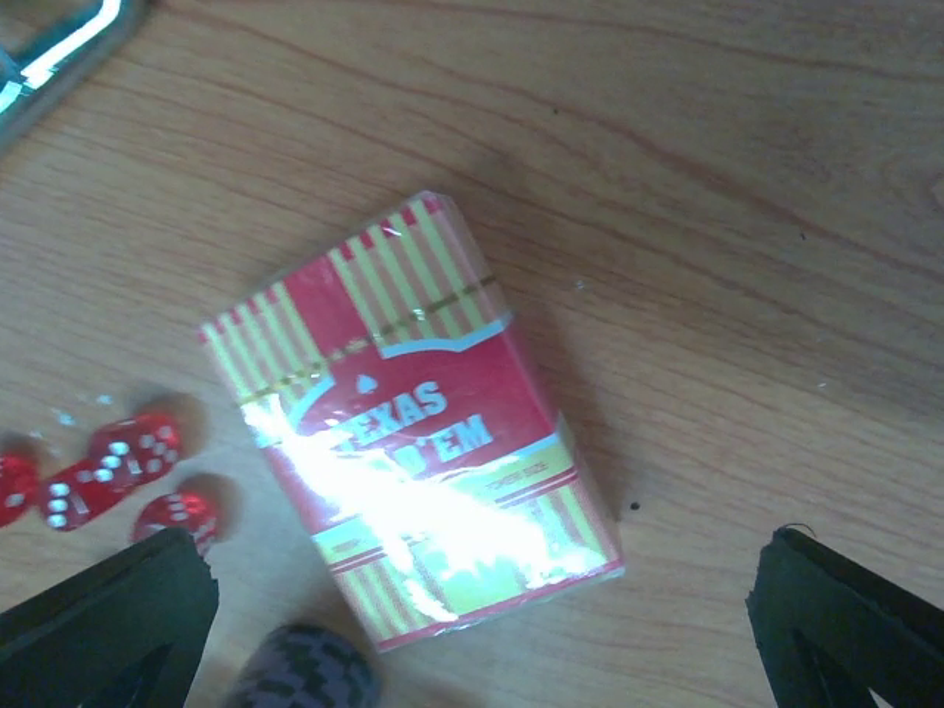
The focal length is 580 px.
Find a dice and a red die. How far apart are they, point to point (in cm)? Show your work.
Dice: pixel (18, 471), depth ≈ 16.9 cm
Red die: pixel (185, 509), depth ≈ 15.7 cm
Offset across the image ≈ 5.6 cm
Depth offset = 16.9 − 15.7 = 1.2 cm
Total distance = √(offset across the image² + depth offset²) = √(5.6² + 1.2²) = 5.7 cm
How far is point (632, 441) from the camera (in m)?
0.14
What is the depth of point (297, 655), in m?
0.16
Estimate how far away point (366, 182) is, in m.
0.14
